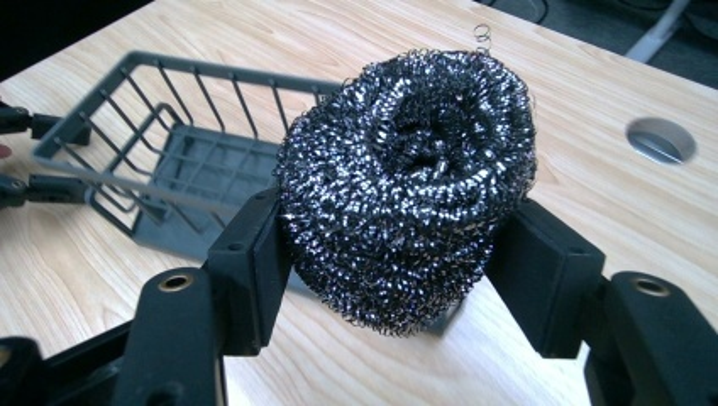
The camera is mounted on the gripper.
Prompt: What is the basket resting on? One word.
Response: Table

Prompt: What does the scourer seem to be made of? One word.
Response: Metal

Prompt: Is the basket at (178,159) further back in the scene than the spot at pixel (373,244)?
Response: Yes

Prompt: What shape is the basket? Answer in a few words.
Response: Rectangular with open top

